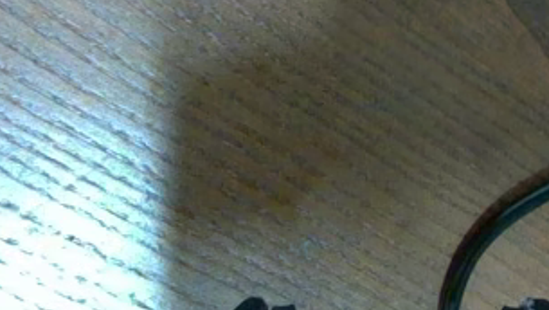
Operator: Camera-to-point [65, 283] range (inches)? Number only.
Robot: 4.9
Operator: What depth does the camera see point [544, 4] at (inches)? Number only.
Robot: 4.7
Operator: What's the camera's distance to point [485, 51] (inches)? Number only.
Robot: 4.8
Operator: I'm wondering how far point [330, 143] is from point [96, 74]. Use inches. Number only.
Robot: 1.8
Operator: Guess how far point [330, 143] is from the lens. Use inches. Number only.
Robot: 4.8
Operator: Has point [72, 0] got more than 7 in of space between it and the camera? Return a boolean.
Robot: False
